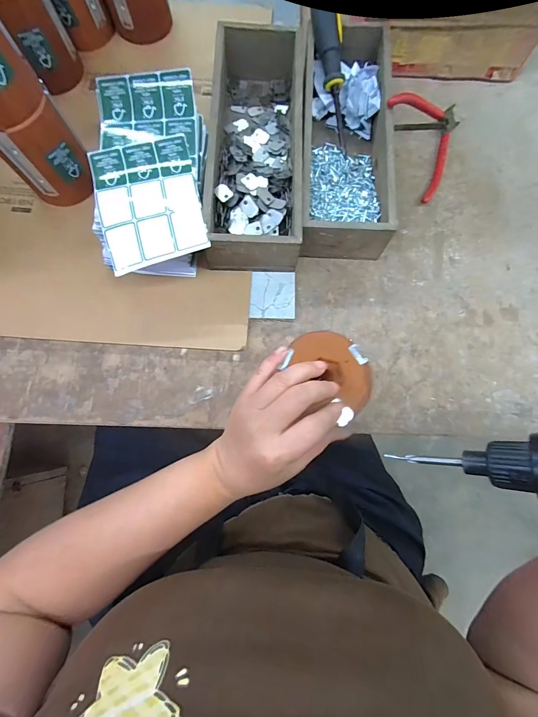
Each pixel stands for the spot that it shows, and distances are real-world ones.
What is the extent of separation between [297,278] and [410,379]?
0.578 feet

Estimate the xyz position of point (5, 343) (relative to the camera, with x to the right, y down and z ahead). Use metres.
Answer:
(-0.305, -0.017, 0.369)

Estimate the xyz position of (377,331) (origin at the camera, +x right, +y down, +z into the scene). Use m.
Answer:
(0.127, -0.031, 0.376)

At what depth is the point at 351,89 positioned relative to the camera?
38.5 cm

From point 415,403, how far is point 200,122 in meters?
0.396

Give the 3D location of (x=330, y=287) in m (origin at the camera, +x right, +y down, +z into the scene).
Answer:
(0.075, -0.087, 0.387)

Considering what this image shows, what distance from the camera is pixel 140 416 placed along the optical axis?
1.161 ft

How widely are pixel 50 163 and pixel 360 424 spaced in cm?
43.4

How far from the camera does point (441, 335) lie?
14.78 inches

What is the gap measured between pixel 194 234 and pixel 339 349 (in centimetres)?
18.1

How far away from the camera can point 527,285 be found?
0.388 metres

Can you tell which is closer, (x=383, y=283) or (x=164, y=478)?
(x=164, y=478)

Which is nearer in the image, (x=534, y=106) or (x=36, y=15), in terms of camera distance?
(x=36, y=15)

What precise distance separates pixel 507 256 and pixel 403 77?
0.954 feet

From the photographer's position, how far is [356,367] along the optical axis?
267 millimetres

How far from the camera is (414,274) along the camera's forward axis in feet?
1.278

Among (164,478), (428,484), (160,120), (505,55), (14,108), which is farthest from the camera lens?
(428,484)

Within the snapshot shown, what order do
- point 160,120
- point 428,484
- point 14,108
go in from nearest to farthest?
point 14,108
point 160,120
point 428,484

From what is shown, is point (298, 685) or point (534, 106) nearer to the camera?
point (298, 685)

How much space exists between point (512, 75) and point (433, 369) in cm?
42.8

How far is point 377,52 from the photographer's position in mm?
388

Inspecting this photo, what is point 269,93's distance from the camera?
1.396ft

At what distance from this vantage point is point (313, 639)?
0.169m
